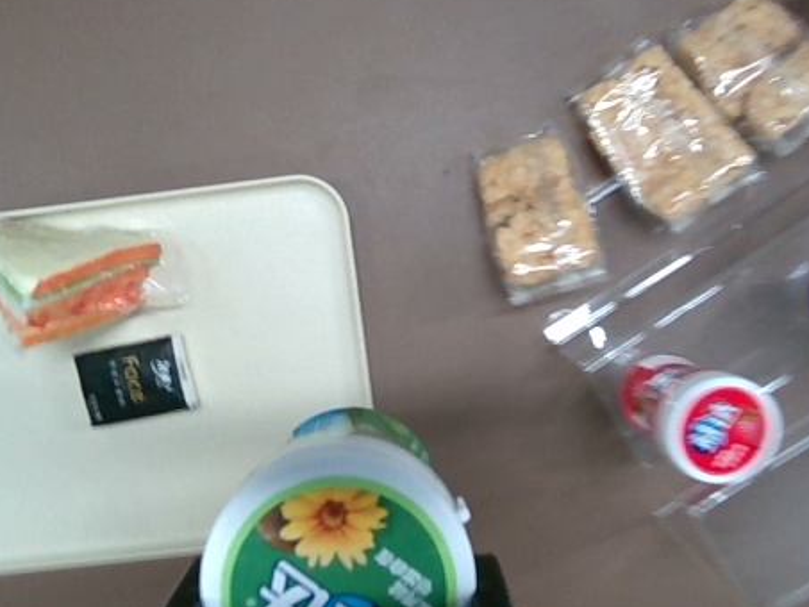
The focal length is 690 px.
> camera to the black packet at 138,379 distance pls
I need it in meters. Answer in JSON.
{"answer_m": 0.481}
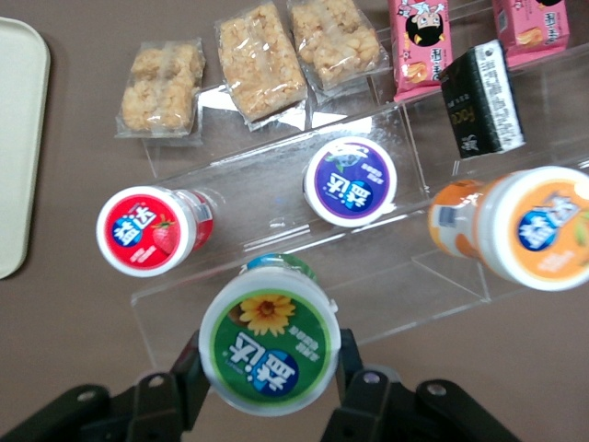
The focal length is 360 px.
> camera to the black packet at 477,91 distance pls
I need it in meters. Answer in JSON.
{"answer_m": 0.241}
